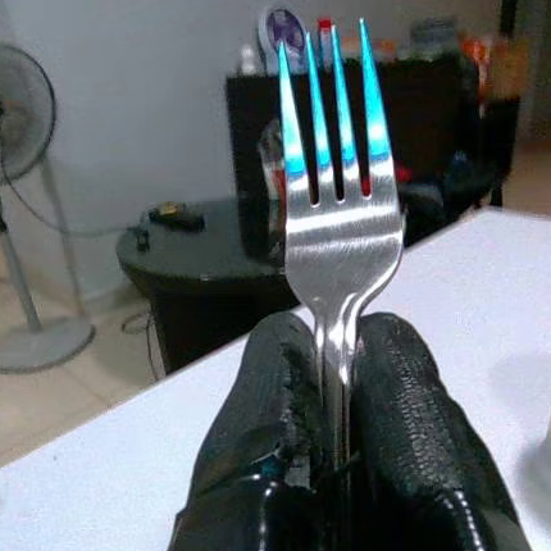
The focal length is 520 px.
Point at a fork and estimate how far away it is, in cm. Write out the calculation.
Position in the image: (345, 242)
Opposite edges: (285, 247), (401, 244)
Apparent size = √((401 − 285)² + (247 − 244)²) = 116 px
Actual size ≈ 2.5 cm
Distance = focal length × actual size ÷ apparent size = 520 × 2.5 ÷ 116 = 11.2 cm
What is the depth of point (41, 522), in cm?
30.5
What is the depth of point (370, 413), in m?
0.069
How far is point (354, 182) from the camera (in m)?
0.117
